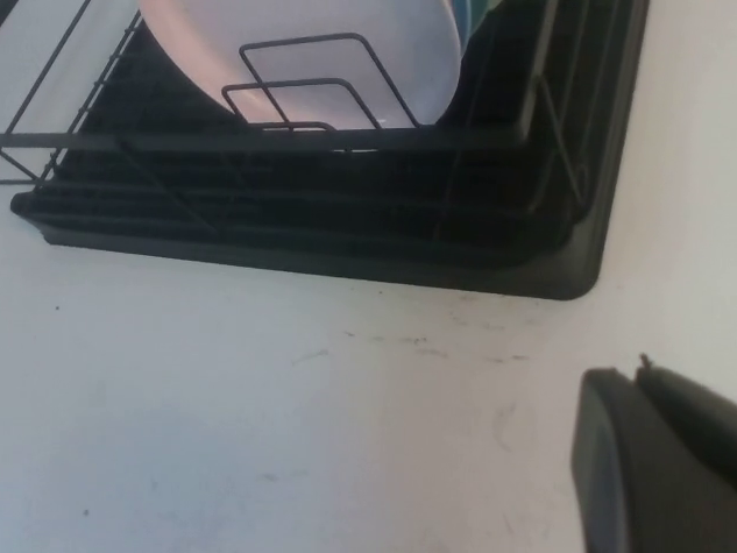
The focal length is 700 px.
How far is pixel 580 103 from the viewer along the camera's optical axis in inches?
15.14

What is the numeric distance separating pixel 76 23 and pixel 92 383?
16.26 inches

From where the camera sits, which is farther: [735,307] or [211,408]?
[211,408]

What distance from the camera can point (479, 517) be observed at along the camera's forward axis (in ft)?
1.066

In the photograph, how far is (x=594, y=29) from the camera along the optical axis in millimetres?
409

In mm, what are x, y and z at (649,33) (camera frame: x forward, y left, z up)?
(437, -170, 148)

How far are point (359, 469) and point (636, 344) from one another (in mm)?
150

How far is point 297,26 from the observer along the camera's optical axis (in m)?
0.391

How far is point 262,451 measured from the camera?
1.277 feet

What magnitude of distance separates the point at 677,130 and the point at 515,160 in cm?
9.6

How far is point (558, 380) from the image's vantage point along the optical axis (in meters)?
0.344

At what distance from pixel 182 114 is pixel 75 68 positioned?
19.9cm

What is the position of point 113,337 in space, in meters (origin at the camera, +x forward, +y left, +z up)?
(0.484, 0.176, -0.042)

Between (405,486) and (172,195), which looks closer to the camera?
(405,486)

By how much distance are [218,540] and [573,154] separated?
275 mm

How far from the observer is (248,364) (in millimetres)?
424

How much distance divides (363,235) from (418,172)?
48 mm

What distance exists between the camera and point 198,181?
0.483 meters

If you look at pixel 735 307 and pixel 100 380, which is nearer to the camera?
pixel 735 307

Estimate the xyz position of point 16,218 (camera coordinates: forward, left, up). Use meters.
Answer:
(0.604, 0.301, 0.050)

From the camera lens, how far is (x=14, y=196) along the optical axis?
56.1 centimetres
